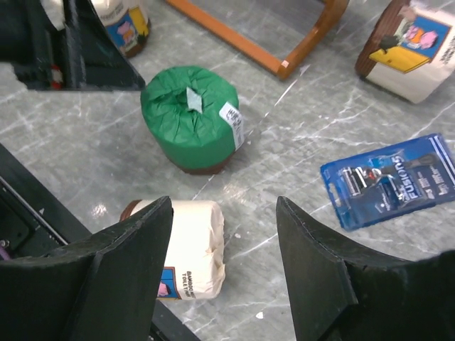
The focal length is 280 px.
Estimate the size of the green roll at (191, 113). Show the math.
Real size ≈ 13.2 cm
Endpoints: (180, 67), (206, 169)
Size in the image = √((206 - 180)² + (169 - 67)²) = 105 px
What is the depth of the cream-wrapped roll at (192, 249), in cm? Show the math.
Real size ≈ 10.7 cm
Endpoints: (191, 299), (193, 201)
Size in the image = √((193 - 191)² + (299 - 201)²) = 98 px
Depth = focal length × real size / size in the image = 280 × 10.7 / 98 = 30.6 cm
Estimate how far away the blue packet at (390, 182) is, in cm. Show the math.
Real size ≈ 10.0 cm
Endpoints: (381, 149), (400, 215)
Size in the image = √((400 - 381)² + (215 - 149)²) = 69 px
Depth = focal length × real size / size in the image = 280 × 10.0 / 69 = 40.6 cm
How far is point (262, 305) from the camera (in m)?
0.370
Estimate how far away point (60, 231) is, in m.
0.413
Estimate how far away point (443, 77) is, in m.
0.366
